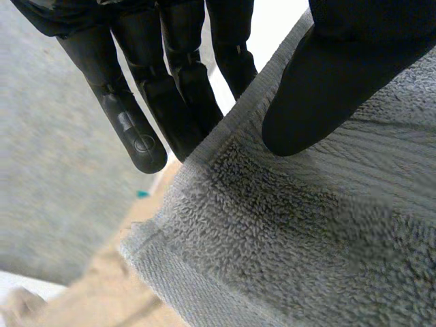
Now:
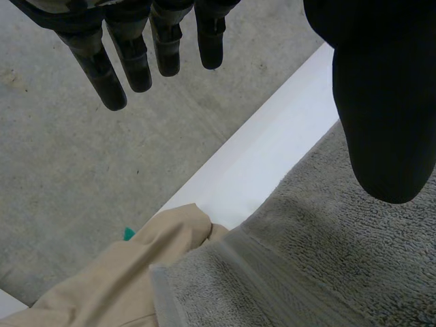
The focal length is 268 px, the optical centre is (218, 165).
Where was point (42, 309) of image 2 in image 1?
[93, 274]
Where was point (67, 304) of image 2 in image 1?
[115, 263]
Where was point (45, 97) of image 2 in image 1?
[7, 85]
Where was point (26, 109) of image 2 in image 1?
out of view
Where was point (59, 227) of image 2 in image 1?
[72, 211]
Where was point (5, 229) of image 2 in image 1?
[21, 227]
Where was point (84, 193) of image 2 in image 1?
[84, 173]
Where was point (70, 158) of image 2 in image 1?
[58, 142]
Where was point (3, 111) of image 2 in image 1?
out of view
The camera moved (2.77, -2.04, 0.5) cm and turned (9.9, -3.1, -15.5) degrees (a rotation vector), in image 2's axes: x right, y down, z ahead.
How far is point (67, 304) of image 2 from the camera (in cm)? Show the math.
In image 1: (115, 263)
Lens distortion: small
Corrected for the turn = (115, 263) rotated by (-9.9, 3.1, 15.5) degrees = (95, 284)
Disparity in x = 95 - 67 = 28 px
Pixels from centre = 95 - 218 = -123 px
Depth = (focal length * move right - pixels from centre * move ahead) / disparity = (268 * 2.77 - (-123) * 0.5) / 28 = (742.36 - (-61.5)) / 28 = 803.86 / 28 = 28.7 cm
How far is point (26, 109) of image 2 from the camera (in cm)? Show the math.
In image 1: out of view, so can't triangulate
Estimated depth ~ 54.3 cm
